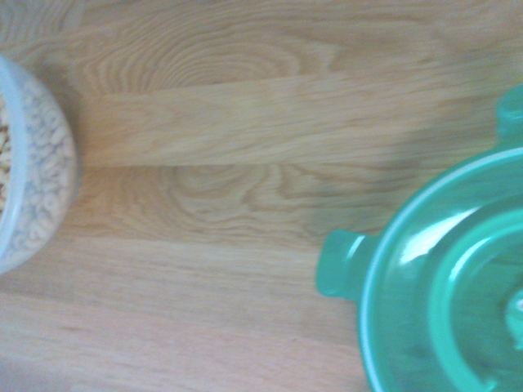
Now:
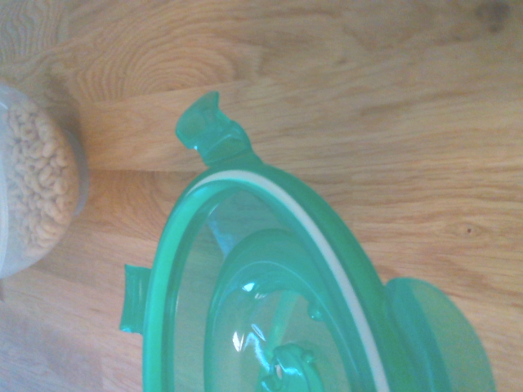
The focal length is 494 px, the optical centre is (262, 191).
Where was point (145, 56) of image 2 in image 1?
[186, 50]
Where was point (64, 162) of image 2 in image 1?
[71, 153]
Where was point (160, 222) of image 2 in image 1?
[180, 219]
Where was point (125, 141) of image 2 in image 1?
[143, 135]
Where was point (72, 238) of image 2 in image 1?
[42, 244]
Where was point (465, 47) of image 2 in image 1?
out of view
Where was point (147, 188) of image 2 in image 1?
[167, 183]
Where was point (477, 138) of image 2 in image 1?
out of view
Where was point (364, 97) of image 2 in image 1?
[447, 92]
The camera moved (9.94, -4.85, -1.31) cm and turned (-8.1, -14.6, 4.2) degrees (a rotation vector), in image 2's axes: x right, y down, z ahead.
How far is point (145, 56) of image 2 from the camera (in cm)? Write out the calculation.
Same point in image 1: (186, 50)
Lens distortion: small
Without the rotation = (186, 50) rotated by (8.1, 14.6, -4.2) degrees = (299, -26)
Disparity in x = 299 − 145 = 154 px
Pixels from centre = 299 − 262 = 37 px
Depth = (focal length × move right − pixels from centre × move ahead) / disparity = (494 × 9.94 − 37 × (-1.31)) / 154 = (4910.36 − (-48.47)) / 154 = 4958.83 / 154 = 32.2 cm
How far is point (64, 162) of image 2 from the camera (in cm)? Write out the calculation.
Same point in image 1: (71, 153)
Lens distortion: small
Without the rotation = (71, 153) rotated by (8.1, 14.6, -4.2) degrees = (199, 95)
Disparity in x = 199 − 64 = 135 px
Pixels from centre = 199 − 262 = -63 px
Depth = (focal length × move right − pixels from centre × move ahead) / disparity = (494 × 9.94 − (-63) × (-1.31)) / 135 = (4910.36 − 82.53) / 135 = 4827.83 / 135 = 35.8 cm
